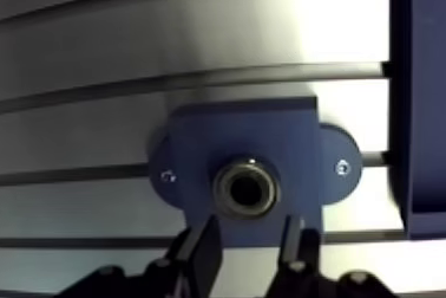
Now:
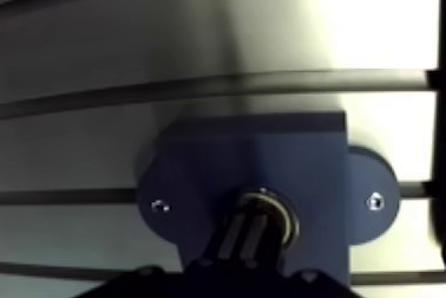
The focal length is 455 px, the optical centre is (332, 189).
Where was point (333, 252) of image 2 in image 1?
[309, 212]
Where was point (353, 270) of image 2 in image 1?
[327, 228]
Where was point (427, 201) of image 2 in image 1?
[386, 168]
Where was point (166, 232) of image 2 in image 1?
[174, 199]
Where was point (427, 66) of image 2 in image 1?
[381, 59]
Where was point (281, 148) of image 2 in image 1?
[267, 123]
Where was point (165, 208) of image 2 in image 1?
[173, 178]
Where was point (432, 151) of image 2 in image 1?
[388, 127]
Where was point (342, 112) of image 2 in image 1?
[314, 97]
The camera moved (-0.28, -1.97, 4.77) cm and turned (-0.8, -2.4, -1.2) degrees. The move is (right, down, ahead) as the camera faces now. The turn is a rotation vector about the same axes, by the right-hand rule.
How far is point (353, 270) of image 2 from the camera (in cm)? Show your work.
Match in image 1: (327, 228)
Lens distortion: small
With the camera's turn undone = (327, 228) rotated by (0.8, 2.4, 1.2) degrees = (345, 222)
Parallax in y = 222 - 270 = -48 px
Pixels from centre = 222 - 189 = 33 px
Depth = (focal length × move down - pixels from centre × move ahead) / parallax = (455 × (-1.97) - 33 × 4.77) / (-48) = (-896.35 - 157.41) / (-48) = -1053.76 / (-48) = 22.0 cm
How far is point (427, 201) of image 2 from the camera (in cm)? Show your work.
Match in image 1: (386, 168)
Lens distortion: small
With the camera's turn undone = (386, 168) rotated by (0.8, 2.4, 1.2) degrees = (406, 163)
Parallax in y = 163 - 201 = -38 px
Pixels from centre = 163 - 189 = -26 px
Depth = (focal length × move down - pixels from centre × move ahead) / parallax = (455 × (-1.97) - (-26) × 4.77) / (-38) = (-896.35 - (-124.02)) / (-38) = -772.33 / (-38) = 20.3 cm
